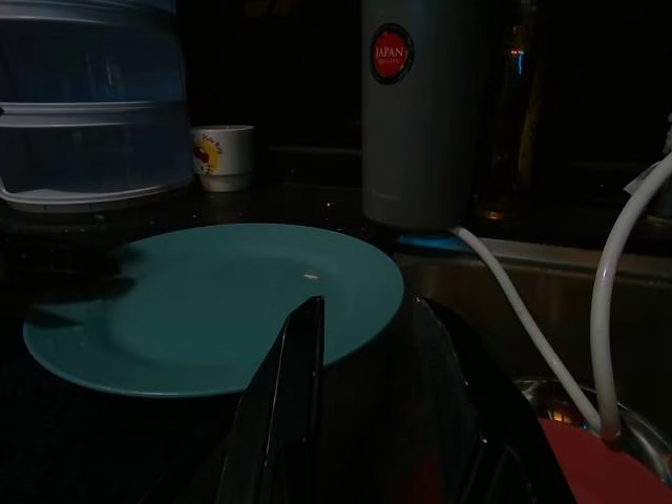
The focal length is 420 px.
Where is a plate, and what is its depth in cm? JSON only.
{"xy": [211, 306], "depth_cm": 25.6}
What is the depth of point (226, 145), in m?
0.534
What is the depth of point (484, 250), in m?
0.407
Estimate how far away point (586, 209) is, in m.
0.469
